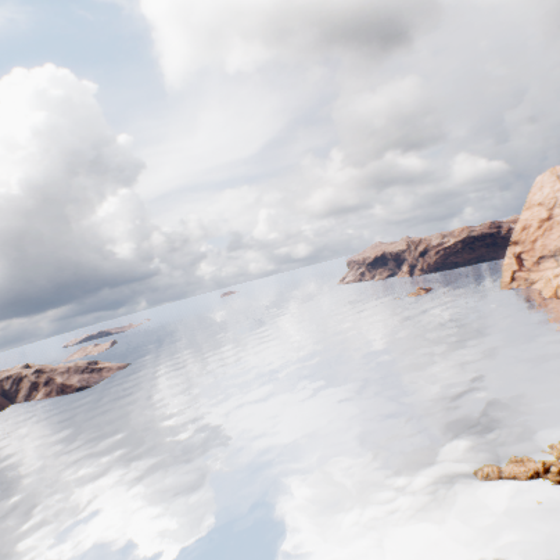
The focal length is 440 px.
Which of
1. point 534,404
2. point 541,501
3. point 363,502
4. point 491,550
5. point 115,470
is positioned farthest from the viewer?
point 115,470

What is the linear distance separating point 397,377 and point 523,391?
20.4 meters

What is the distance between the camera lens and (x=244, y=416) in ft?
242

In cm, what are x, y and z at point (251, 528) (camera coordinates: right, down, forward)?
(-286, 2441, 4227)

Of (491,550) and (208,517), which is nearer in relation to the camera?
(491,550)

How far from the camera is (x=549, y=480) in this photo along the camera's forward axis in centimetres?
3885

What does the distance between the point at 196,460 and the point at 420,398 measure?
108 feet

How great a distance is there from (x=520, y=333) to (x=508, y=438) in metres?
38.9

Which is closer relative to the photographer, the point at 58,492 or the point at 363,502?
the point at 363,502

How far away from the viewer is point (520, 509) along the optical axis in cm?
3618

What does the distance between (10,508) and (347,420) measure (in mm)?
49792

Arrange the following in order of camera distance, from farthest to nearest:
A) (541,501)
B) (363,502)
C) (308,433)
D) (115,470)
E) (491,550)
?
(115,470), (308,433), (363,502), (541,501), (491,550)

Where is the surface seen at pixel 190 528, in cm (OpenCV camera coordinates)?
(-936, 2596, 4470)

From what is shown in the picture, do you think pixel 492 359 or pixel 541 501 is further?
pixel 492 359

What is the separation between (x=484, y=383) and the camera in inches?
2472

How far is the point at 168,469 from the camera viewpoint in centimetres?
6060

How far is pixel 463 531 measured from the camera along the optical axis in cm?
3517

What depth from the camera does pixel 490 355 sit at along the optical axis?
240 ft

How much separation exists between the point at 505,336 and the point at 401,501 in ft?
166

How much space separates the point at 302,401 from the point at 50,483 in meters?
41.6

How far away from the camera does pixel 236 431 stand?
223 feet

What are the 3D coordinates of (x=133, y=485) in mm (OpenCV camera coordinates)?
(-19844, 27974, 58068)

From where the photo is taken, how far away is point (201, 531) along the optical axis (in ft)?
143
